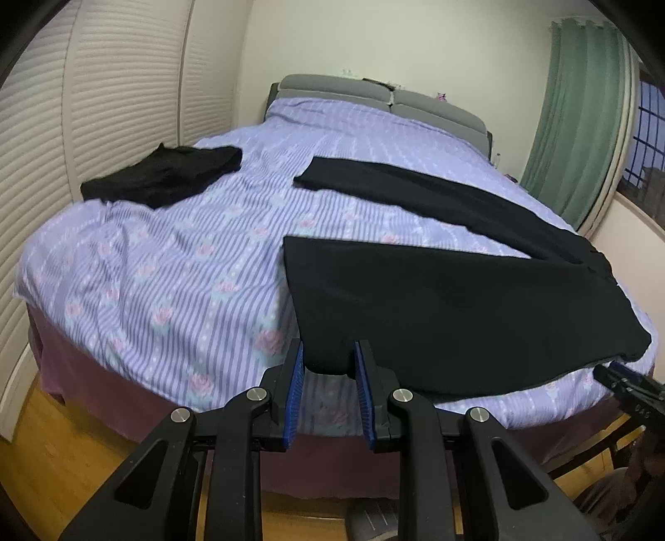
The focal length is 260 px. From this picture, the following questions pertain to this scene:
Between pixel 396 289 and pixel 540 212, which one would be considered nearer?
pixel 396 289

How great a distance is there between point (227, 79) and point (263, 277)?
7.606 ft

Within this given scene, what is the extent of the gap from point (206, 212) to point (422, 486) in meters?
0.343

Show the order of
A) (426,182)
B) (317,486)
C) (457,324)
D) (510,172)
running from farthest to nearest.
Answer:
(510,172) → (426,182) → (317,486) → (457,324)

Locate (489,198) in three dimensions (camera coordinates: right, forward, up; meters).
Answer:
(0.370, 0.480, 0.194)

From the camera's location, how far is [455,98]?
1.652 metres

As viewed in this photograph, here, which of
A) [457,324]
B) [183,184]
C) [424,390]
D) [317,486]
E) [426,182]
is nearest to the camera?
[424,390]

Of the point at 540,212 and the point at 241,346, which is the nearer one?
the point at 241,346

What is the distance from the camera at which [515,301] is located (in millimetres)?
245

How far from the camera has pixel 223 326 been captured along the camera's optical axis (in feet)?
0.609

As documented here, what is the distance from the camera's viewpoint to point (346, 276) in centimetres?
23.0

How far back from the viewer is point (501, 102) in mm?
1540

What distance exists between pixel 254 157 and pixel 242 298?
0.416 metres

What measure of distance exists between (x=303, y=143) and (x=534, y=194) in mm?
2296

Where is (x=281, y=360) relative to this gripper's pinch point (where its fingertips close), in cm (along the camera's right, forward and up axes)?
(-3.4, 4.4, -2.1)

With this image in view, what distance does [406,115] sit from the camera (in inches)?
62.39

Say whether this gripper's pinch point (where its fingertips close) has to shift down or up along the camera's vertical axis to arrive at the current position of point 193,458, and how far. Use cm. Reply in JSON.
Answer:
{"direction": "down", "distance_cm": 1.8}

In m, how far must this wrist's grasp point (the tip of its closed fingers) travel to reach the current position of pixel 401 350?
0.077

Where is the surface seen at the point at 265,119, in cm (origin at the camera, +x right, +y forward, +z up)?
(-39.9, 132.8, 102.0)

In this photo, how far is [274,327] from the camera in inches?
7.32

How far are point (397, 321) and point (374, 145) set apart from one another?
733 mm

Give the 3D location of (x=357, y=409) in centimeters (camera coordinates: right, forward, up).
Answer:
(2.0, 16.3, -8.9)

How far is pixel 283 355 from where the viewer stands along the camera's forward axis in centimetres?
17.6

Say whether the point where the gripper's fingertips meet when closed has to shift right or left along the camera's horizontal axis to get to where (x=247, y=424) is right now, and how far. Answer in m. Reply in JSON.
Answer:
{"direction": "left", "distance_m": 0.023}

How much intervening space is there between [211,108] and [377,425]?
2.246 metres

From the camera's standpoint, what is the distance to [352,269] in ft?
0.775

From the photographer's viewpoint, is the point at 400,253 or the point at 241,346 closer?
the point at 241,346
